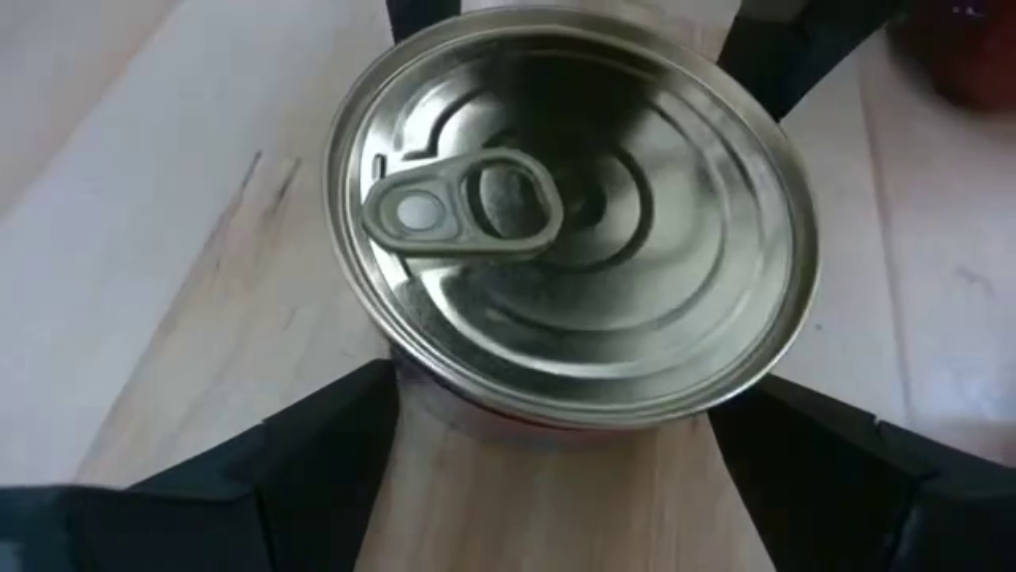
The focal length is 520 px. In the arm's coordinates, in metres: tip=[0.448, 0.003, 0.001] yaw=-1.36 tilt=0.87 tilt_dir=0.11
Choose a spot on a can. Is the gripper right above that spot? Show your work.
Can: pixel (572, 215)
Going straight down, the gripper lands at: (559, 380)
Gap right in the image ≈ -0.003 m
Gap up in the image ≈ 0.018 m
Image right, in the arm's axes = (cos(yaw), sin(yaw)) = (cos(-1.36), sin(-1.36)) = (0.209, -0.978)
Image up, in the arm's axes = (-sin(yaw), cos(yaw)) = (0.978, 0.209)
Move = gap right × image right + gap up × image up = -0.003 × (0.209, -0.978) + 0.018 × (0.978, 0.209) = (0.017, 0.007) m
Goal = tip + move = (0.448, 0.003) + (0.017, 0.007) = (0.465, 0.010) m
Distance to move = √(0.017² + 0.007²) = 0.018 m
Lined up (within 0.02 m)? 0.018 < 0.02, so yes
